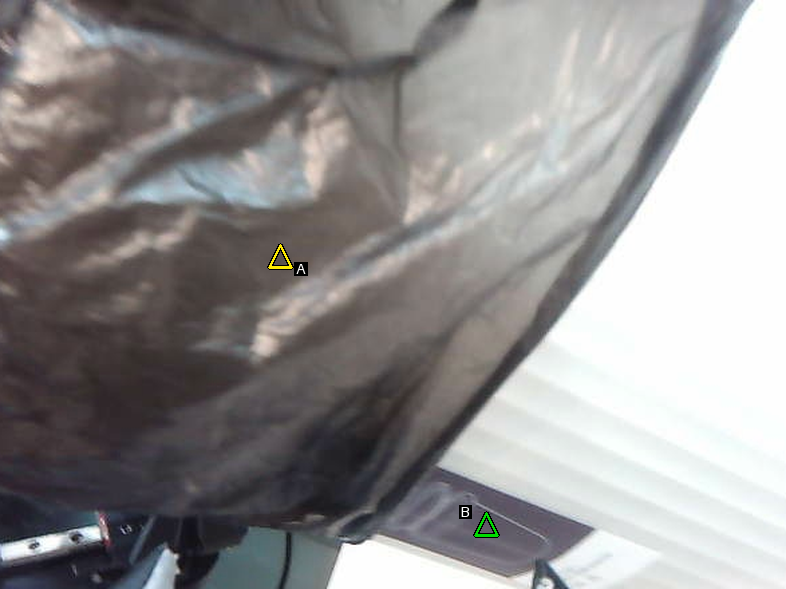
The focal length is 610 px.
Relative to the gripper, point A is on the left.
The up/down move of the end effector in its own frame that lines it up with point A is 41 mm up.
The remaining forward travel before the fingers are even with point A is 23 mm.
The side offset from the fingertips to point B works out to 30 mm to the right.
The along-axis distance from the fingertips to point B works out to 54 mm.
